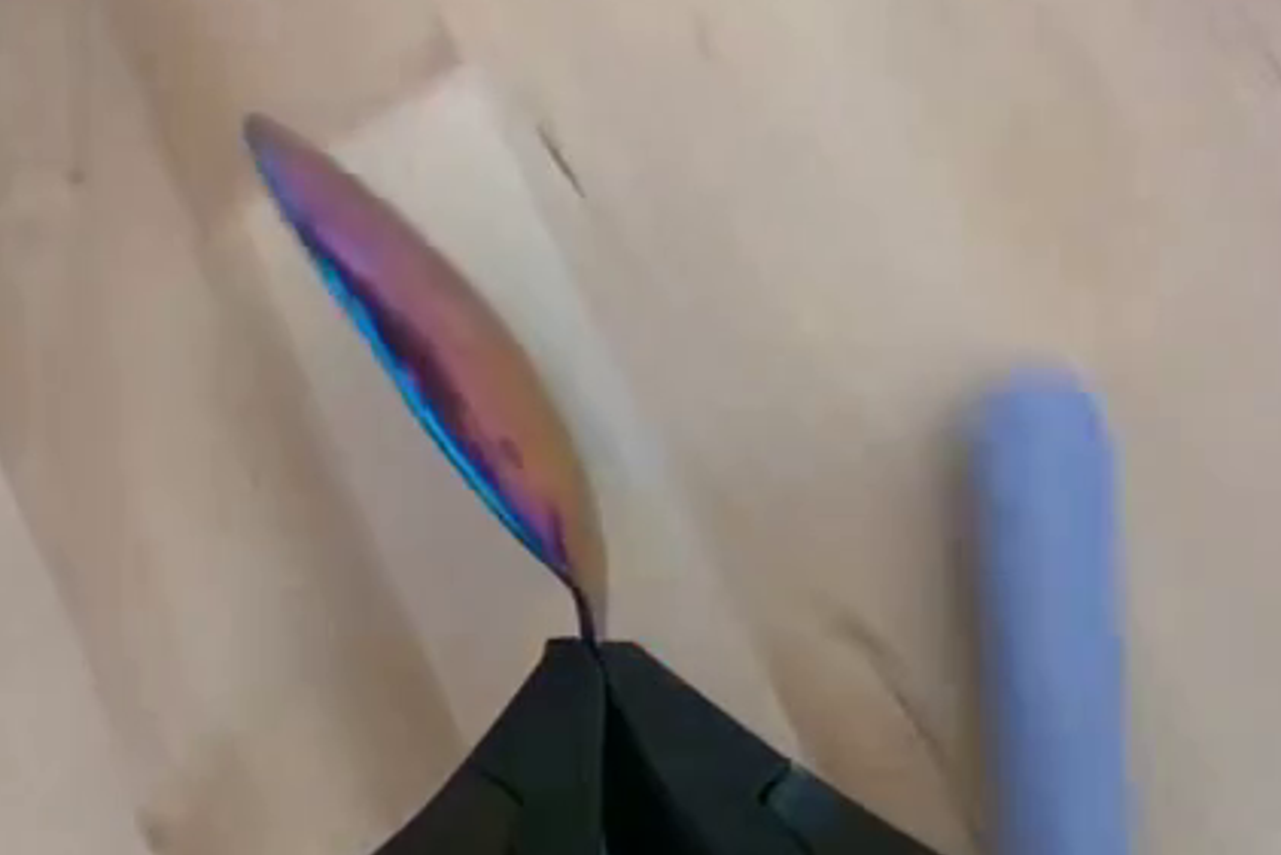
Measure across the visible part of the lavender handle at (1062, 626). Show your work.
Actual size ≈ 1.6 cm
Edges: (985, 630), (1118, 624)
Size in the image = √((1118 − 985)² + (630 − 624)²) = 133 px
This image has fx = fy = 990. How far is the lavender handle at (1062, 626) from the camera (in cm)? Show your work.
Depth = focal length × actual size / size in the image = 990 × 1.6 / 133 = 11.9 cm
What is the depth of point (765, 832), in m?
0.064
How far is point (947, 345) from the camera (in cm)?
12.6
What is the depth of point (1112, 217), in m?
0.122
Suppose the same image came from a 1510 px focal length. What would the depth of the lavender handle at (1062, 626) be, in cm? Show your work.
Depth = focal length × actual size / size in the image = 1510 × 1.6 / 133 = 18.2 cm
